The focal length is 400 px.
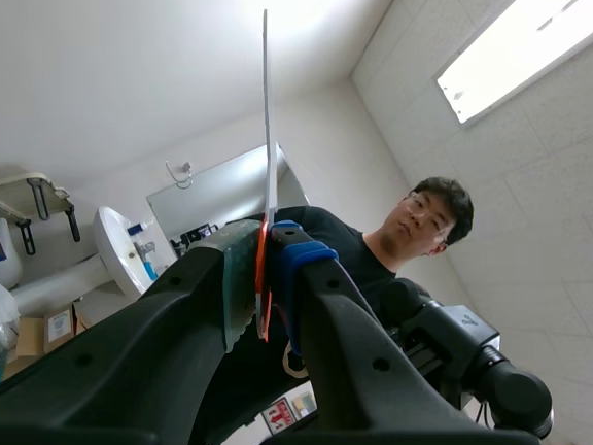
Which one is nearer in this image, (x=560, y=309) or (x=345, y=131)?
(x=560, y=309)

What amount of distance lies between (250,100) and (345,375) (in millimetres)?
2399

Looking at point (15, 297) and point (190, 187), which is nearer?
point (15, 297)

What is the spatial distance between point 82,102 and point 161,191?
881 mm

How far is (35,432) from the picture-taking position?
1.69 inches

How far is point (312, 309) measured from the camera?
89 mm

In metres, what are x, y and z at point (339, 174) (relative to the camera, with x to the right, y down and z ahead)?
(0.281, -0.314, 2.649)

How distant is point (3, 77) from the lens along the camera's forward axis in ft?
4.36

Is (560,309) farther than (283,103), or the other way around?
(283,103)

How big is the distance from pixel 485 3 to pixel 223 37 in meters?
1.05

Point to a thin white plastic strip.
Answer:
(268,115)

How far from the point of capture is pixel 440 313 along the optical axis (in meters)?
0.78

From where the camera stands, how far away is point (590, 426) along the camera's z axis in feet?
7.26

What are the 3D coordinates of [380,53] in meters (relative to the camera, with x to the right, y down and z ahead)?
(0.476, -0.960, 2.271)

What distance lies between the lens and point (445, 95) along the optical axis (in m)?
1.98

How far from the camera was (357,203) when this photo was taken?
104.76 inches

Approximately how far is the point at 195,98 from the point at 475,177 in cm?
149.4

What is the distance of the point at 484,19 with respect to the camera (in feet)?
5.20
